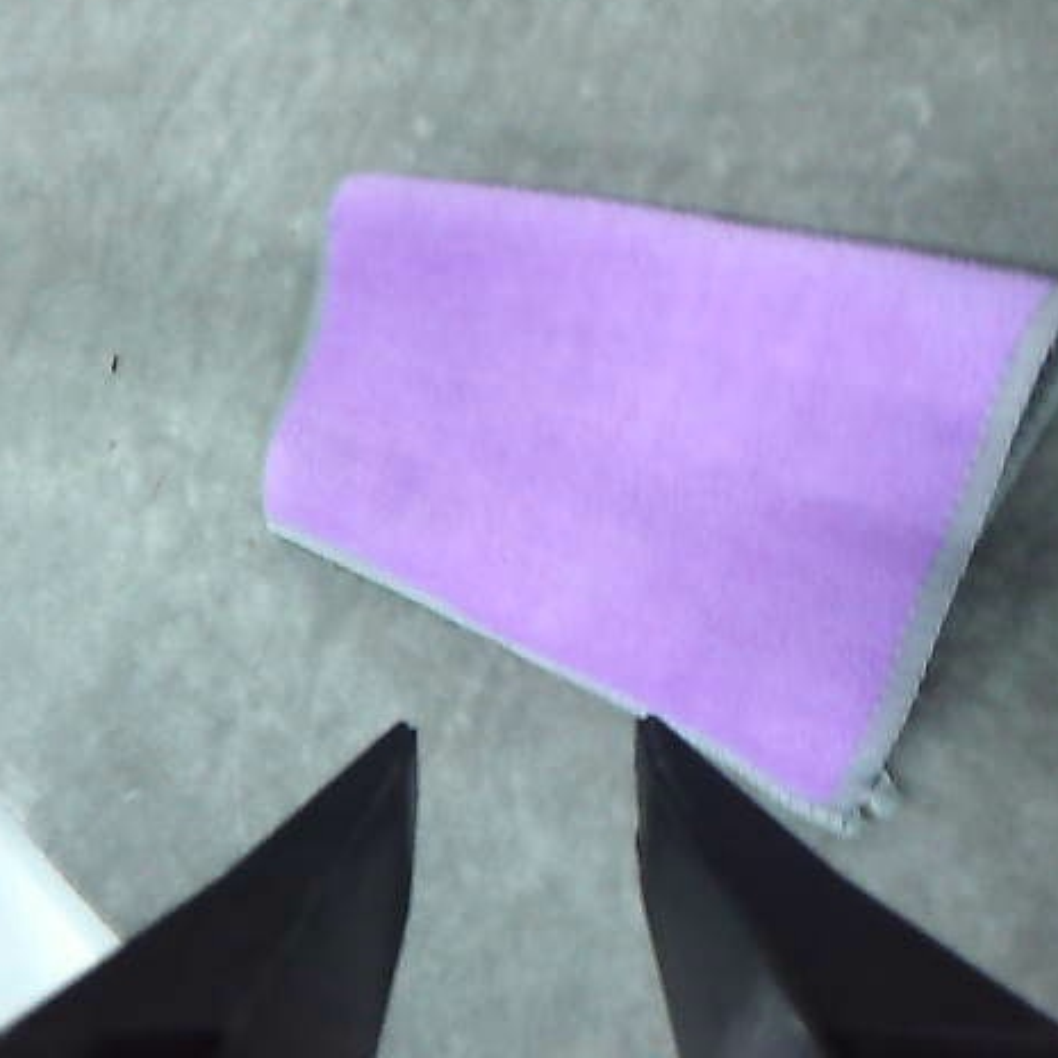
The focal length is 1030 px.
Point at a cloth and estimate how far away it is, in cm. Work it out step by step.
Position in the image: (688, 456)
Edge pixels: (530, 656), (731, 223)
Apparent size = sqrt((731 - 530)**2 + (656 - 223)**2) = 477 px
True size ~ 12.3 cm
Distance from the camera = focal length * true size / apparent size = 1030 * 12.3 / 477 = 26.6 cm
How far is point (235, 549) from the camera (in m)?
0.37
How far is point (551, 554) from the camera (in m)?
0.27
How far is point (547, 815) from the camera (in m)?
0.27
